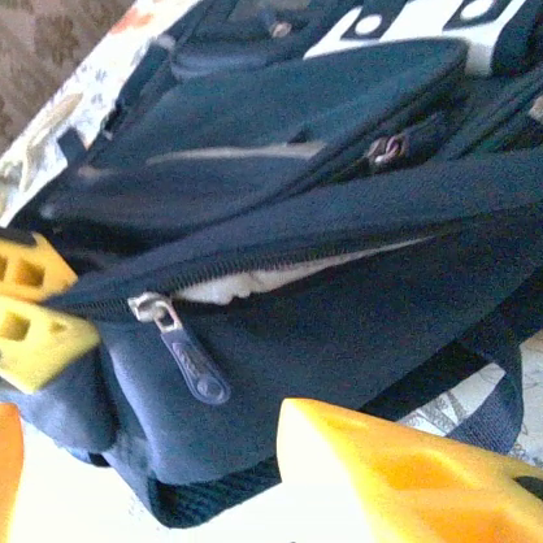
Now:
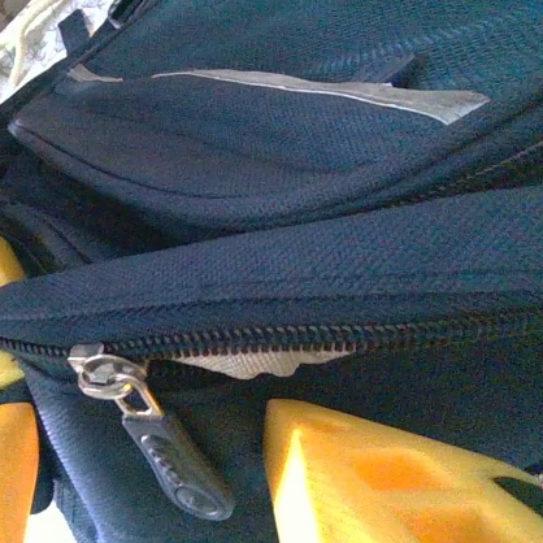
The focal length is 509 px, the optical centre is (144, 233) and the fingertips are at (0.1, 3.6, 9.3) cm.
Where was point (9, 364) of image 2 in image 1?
[87, 330]
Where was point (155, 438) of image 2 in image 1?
[180, 342]
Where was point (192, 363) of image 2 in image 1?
[195, 295]
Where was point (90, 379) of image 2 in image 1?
[140, 313]
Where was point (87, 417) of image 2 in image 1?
[139, 348]
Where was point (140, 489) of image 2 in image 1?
[178, 393]
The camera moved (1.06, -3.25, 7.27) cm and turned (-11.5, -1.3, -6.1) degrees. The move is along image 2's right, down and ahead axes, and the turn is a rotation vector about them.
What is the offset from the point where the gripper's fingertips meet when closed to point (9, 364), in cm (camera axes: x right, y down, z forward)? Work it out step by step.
In image 1: (87, 330)
Lens distortion: small
Corrected for the turn = (87, 330) rotated by (11.5, 1.3, 6.1) degrees = (95, 221)
Parallax in y = 221 - 364 = -143 px
Pixels from centre = 221 - 233 = -12 px
Depth = (focal length × move down - pixels from centre × move ahead) / parallax = (509 × (-3.25) - (-12) × 7.27) / (-143) = (-1654.25 - (-87.24)) / (-143) = -1567.01 / (-143) = 11.0 cm
Right of the camera = (x - centre x) × depth / focal length = (9 - 144) × 11.0 / 509 = -2.9 cm
Down from the camera = (y - centre y) × depth / focal length = (364 - 233) × 11.0 / 509 = 2.8 cm
From the fingertips = (right, down, depth) - fingertips = (-2.9, 2.8, 11.0) - (0.1, 3.6, 9.3) = (-3.0, -0.8, 1.7) cm
Is that point where the fingertips would close? no
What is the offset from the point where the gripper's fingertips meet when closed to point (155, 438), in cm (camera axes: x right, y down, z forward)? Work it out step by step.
In image 1: (180, 342)
Lens distortion: small
Corrected for the turn = (180, 342) rotated by (11.5, 1.3, 6.1) degrees = (185, 242)
Parallax in y = 242 - 438 = -196 px
Pixels from centre = 242 - 233 = 9 px
Depth = (focal length × move down - pixels from centre × move ahead) / parallax = (509 × (-3.25) - 9 × 7.27) / (-196) = (-1654.25 - 65.43) / (-196) = -1719.68 / (-196) = 8.8 cm
Right of the camera = (x - centre x) × depth / focal length = (155 - 144) × 8.8 / 509 = 0.2 cm
Down from the camera = (y - centre y) × depth / focal length = (438 - 233) × 8.8 / 509 = 3.5 cm
From the fingertips = (right, down, depth) - fingertips = (0.2, 3.5, 8.8) - (0.1, 3.6, 9.3) = (0.1, -0.1, -0.5) cm
Is that point where the fingertips would close? yes
